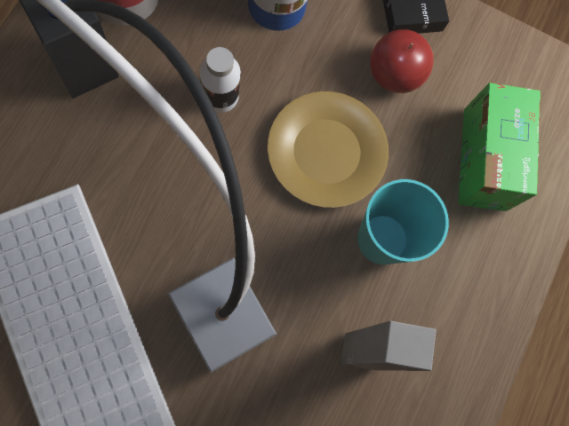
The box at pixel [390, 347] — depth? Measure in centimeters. 56.1 cm
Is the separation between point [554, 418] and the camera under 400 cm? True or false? True
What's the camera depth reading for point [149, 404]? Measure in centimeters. 71.5 cm
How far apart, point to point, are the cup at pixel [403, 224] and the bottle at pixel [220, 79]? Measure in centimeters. 27.7 cm
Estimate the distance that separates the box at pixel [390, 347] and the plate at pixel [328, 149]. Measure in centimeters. 32.3 cm
